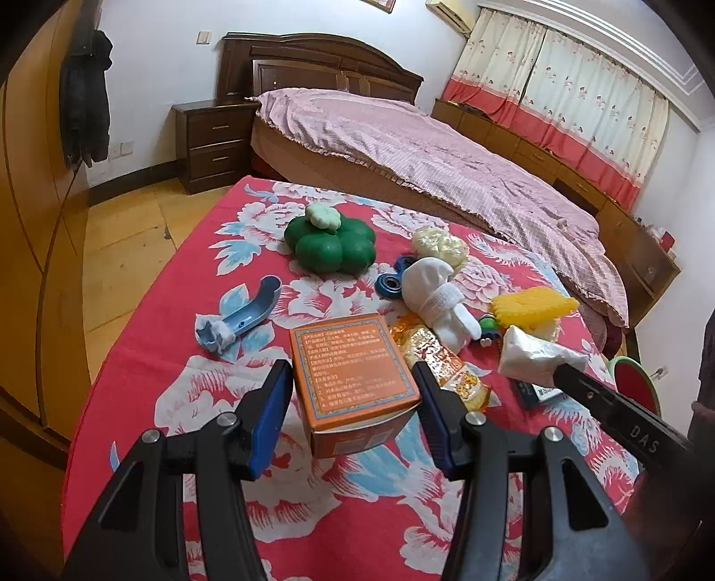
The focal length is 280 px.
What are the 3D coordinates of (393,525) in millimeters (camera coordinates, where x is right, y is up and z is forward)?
(23, -138, 121)

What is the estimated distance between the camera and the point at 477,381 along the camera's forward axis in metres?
0.184

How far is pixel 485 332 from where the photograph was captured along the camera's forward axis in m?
0.228

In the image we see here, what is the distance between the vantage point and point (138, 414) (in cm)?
12.7

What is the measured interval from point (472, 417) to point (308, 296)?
7.19 inches

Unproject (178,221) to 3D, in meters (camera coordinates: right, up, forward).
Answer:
(-0.871, 0.371, 1.125)

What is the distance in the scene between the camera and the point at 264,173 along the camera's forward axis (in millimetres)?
1373

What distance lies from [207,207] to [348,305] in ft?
4.428

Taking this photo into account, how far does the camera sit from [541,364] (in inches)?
6.31

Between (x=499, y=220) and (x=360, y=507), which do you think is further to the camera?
(x=499, y=220)

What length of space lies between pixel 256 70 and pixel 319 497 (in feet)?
6.389

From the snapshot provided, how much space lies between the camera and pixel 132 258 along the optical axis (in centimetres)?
89.4

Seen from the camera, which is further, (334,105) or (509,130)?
(509,130)

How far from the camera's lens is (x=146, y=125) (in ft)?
3.401

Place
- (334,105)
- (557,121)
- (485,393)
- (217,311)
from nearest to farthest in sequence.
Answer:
(485,393) < (217,311) < (334,105) < (557,121)

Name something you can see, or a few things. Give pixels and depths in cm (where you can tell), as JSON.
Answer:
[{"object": "green flower-shaped container", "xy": [331, 244], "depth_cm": 25.1}, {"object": "bed", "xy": [425, 152]}, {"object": "orange box", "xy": [353, 371], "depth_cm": 10.5}, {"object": "red flowered tablecloth", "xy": [179, 380], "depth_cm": 15.4}]

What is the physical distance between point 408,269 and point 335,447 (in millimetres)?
161

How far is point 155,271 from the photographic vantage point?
883mm
